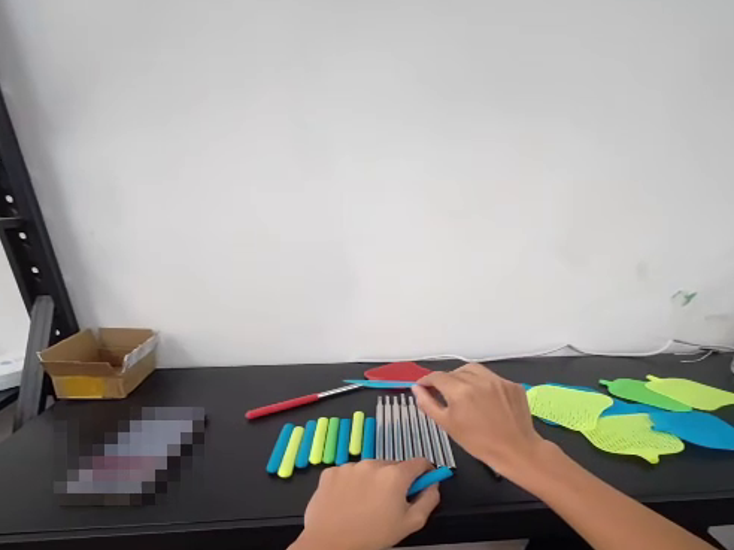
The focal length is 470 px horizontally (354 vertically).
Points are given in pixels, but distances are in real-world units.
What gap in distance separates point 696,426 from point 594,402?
0.11 metres

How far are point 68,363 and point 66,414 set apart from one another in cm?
9.5

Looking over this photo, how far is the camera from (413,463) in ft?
1.21

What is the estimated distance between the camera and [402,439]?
0.47 metres

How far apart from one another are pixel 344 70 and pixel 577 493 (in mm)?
703

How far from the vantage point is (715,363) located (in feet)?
2.42

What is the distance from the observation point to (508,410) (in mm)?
376

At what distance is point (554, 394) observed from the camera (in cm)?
58.8

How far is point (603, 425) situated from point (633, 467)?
0.07 meters

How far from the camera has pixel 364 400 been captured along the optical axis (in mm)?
575

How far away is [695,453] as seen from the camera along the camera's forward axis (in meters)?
0.45

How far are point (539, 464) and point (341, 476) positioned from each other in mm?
161

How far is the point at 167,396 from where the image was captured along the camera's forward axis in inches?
24.87

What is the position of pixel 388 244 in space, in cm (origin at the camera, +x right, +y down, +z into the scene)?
(3.6, -5.4, 72.6)

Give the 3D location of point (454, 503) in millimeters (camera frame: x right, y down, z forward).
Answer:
(83, 285, 402)

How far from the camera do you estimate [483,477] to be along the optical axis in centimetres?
43.0

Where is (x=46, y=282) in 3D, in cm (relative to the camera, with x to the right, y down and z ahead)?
(-44.2, 2.1, 68.8)
